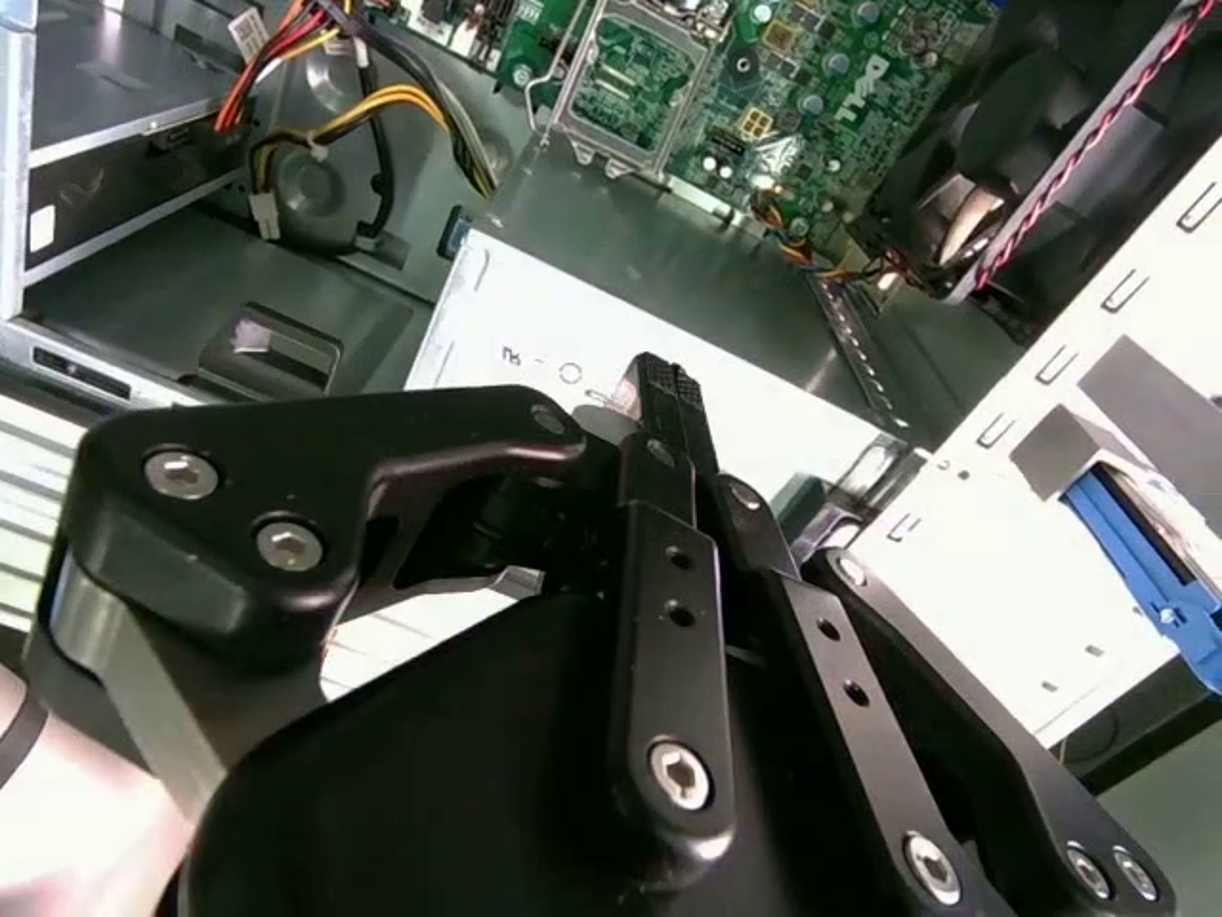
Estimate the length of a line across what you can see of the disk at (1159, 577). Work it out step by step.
Physical size ≈ 2.4 cm
Endpoints: (1134, 599), (1183, 559)
Apparent size = √((1183 - 1134)² + (599 - 559)²) = 63 px
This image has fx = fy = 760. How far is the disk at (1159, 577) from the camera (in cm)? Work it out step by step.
Distance from the camera = focal length × physical size / apparent size = 760 × 2.4 / 63 = 29.0 cm
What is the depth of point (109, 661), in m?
0.074
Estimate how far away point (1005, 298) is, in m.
0.196
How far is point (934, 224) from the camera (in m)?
0.243
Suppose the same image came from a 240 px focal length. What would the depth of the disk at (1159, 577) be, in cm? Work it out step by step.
Distance from the camera = focal length × physical size / apparent size = 240 × 2.4 / 63 = 9.1 cm
